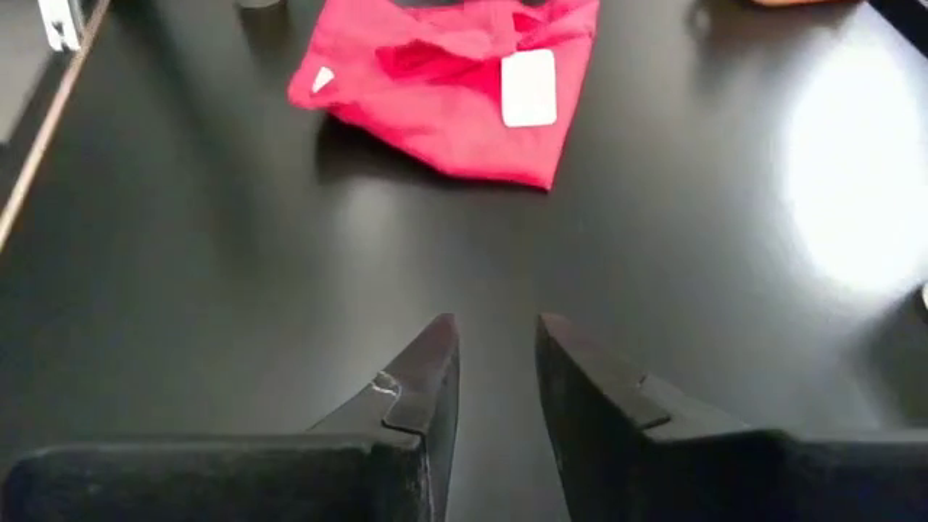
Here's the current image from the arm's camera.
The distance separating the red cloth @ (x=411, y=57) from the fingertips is 0.250 m.
